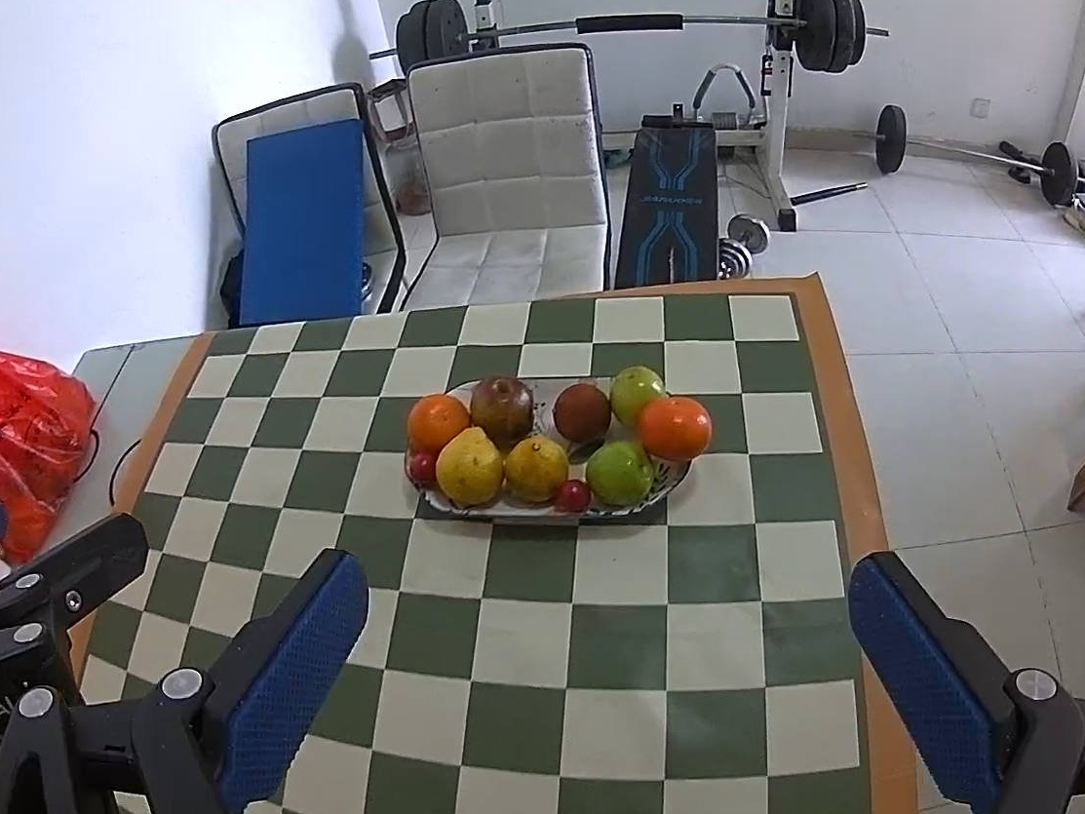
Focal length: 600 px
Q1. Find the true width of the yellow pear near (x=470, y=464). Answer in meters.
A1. 0.064 m

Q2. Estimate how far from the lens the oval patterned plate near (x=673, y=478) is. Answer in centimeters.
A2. 53.3 cm

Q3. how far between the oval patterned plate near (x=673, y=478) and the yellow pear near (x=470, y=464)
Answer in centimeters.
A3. 17.9 cm

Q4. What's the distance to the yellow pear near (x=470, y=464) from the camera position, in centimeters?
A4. 51.0 cm

